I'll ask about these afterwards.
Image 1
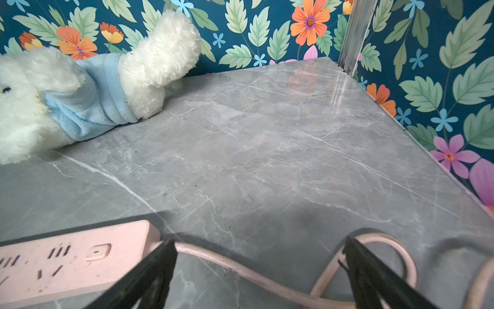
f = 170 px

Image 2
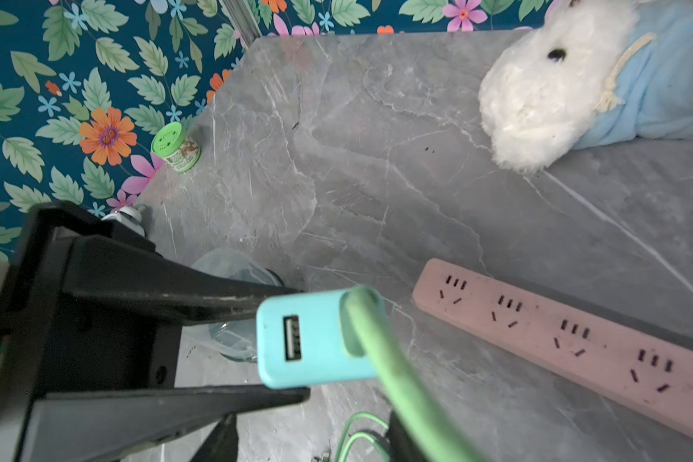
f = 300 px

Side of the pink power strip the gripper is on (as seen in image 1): right
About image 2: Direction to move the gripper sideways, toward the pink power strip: right.
